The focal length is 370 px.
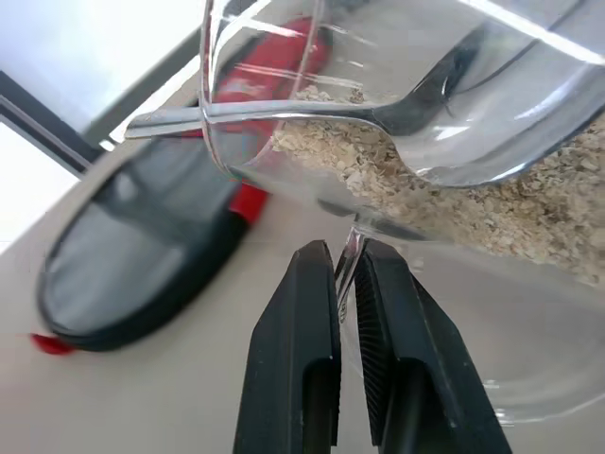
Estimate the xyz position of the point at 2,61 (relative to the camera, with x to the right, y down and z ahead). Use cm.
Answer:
(-39.0, -21.7, 47.5)

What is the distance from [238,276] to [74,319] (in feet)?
0.379

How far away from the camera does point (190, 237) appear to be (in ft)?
0.677

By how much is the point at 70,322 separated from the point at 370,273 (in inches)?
8.60

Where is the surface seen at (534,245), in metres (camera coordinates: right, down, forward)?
(0.053, 0.004, 0.086)

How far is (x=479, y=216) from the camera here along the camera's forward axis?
0.086 metres

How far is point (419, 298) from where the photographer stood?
7.1cm

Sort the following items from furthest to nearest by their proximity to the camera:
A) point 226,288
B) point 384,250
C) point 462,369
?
1. point 226,288
2. point 384,250
3. point 462,369

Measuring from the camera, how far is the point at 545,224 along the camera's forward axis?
8.4 cm

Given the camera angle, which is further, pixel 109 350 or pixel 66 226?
pixel 66 226

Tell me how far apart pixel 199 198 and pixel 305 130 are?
0.142m

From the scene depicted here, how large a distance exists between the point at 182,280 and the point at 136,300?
0.103ft

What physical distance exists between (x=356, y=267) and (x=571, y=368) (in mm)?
68

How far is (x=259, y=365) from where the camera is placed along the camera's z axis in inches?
2.42

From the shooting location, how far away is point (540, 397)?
10.1 centimetres

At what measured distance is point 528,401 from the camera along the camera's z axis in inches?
4.01

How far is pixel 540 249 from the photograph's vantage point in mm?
86

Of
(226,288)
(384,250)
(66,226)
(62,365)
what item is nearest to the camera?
(384,250)

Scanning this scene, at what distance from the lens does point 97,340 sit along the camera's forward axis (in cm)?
20.2

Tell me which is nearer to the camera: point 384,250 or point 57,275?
point 384,250

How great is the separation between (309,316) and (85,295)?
22.2 centimetres

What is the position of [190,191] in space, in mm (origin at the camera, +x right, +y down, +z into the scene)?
(-74, -25, 243)

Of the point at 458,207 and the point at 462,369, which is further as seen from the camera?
the point at 458,207
